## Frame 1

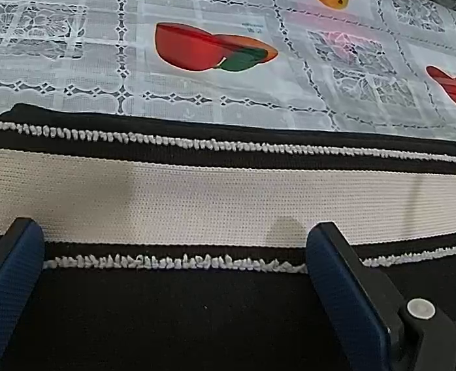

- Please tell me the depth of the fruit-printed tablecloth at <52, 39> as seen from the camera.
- Roughly 0.212 m
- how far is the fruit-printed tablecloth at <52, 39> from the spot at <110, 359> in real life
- Roughly 0.189 m
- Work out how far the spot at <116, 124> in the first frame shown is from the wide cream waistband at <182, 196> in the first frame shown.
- Roughly 0.030 m
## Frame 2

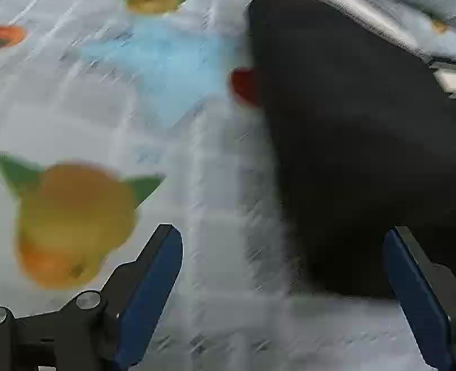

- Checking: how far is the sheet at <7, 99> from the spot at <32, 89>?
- Roughly 0.017 m
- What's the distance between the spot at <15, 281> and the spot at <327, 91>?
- Roughly 0.181 m
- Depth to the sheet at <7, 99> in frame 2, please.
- Roughly 0.168 m
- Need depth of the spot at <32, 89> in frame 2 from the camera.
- Roughly 0.179 m
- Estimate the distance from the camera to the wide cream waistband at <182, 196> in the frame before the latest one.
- Roughly 0.123 m
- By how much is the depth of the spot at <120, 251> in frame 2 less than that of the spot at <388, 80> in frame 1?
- 0.144 m
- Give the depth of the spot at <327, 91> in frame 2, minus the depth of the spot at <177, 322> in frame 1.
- 0.070 m
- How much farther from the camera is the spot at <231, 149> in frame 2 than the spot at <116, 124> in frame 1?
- 0.078 m
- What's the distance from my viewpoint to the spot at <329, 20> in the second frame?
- Roughly 0.231 m
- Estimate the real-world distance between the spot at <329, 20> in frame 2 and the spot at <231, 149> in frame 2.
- Roughly 0.130 m
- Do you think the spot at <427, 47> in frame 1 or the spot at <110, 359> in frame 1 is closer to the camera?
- The spot at <110, 359> in frame 1
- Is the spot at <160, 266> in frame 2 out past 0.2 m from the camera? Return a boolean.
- False
